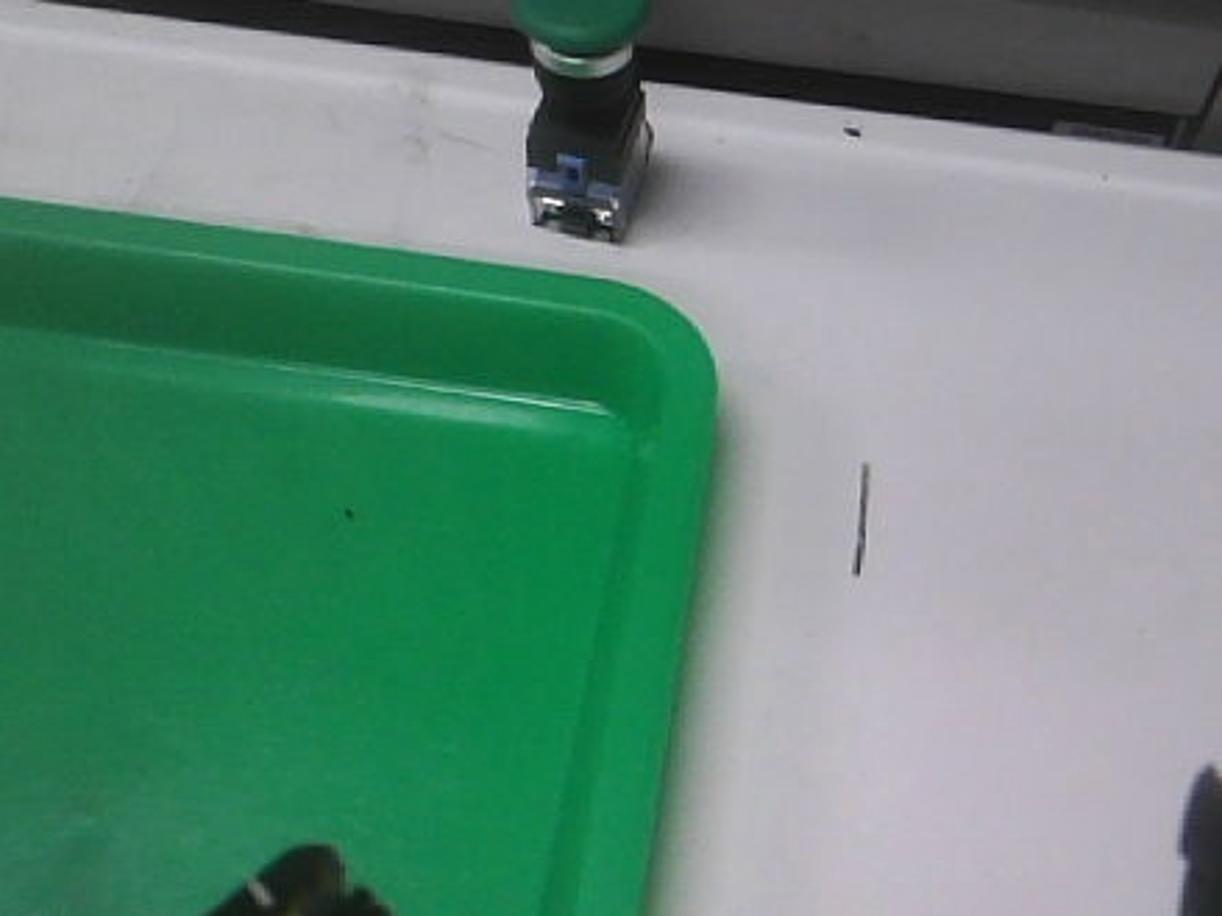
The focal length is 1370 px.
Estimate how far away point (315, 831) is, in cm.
32.2
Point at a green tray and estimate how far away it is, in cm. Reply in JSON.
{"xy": [274, 538], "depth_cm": 36.3}
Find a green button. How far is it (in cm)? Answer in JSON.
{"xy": [577, 1], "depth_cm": 37.7}
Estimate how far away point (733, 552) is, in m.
0.374
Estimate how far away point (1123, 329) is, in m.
0.432
